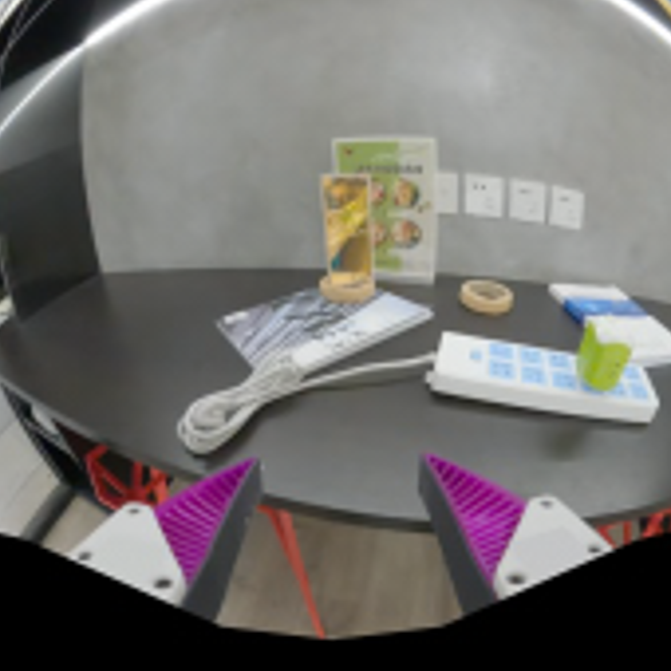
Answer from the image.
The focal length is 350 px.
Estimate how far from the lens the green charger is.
About 27.9 centimeters
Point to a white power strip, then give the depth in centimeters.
(522, 376), 35.9 centimeters
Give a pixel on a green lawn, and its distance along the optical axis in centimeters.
Not in the image
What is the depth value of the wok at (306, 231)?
No wok in view
